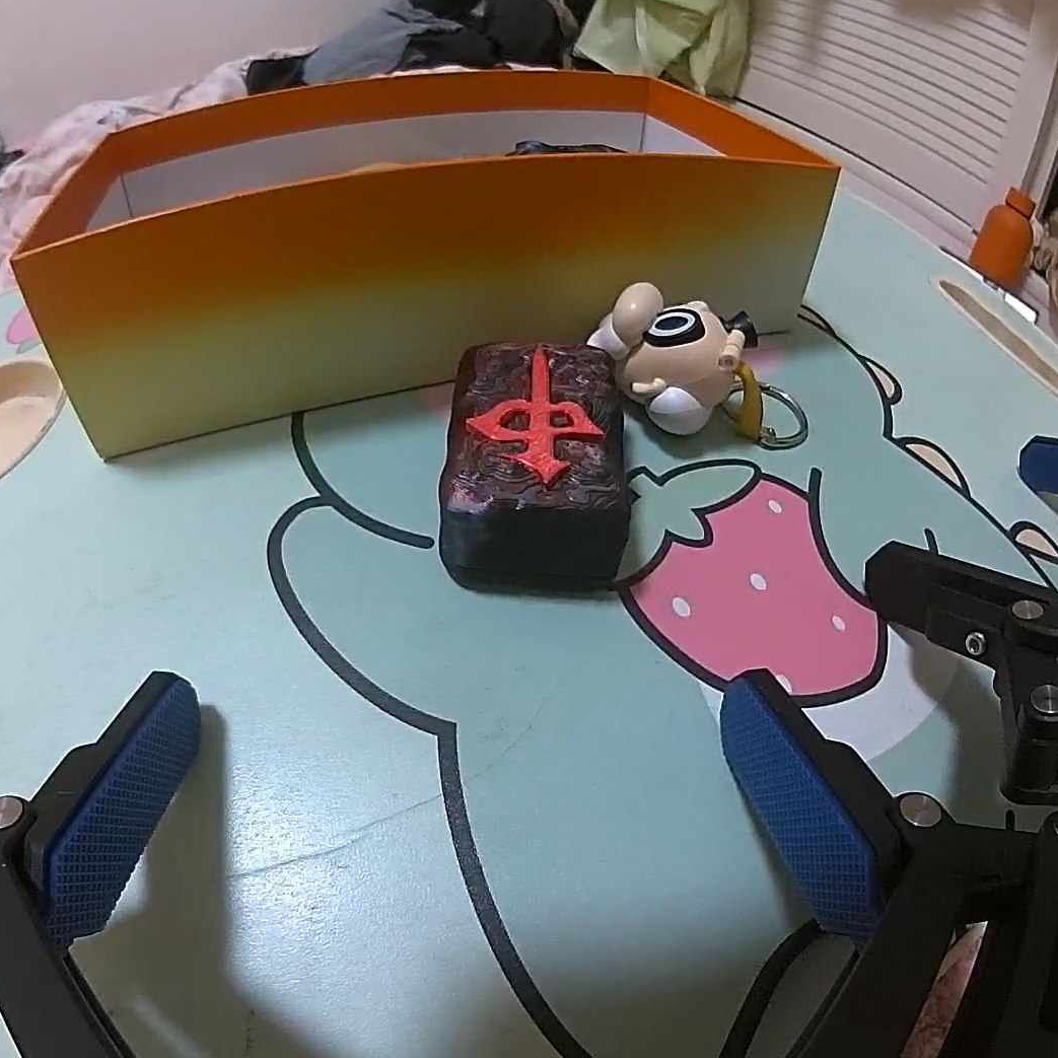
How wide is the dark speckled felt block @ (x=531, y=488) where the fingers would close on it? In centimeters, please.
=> approx. 3.5 centimeters
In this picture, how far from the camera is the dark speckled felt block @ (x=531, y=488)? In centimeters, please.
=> approx. 11.6 centimeters
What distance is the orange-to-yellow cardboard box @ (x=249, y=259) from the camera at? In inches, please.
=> approx. 5.1 inches
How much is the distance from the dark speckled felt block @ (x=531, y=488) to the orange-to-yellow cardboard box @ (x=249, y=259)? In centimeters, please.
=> approx. 8.2 centimeters
